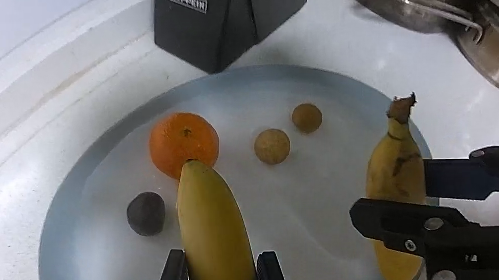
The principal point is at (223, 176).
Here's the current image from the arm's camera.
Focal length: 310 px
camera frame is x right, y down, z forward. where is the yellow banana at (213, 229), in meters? (-0.003, 0.017, 0.111)
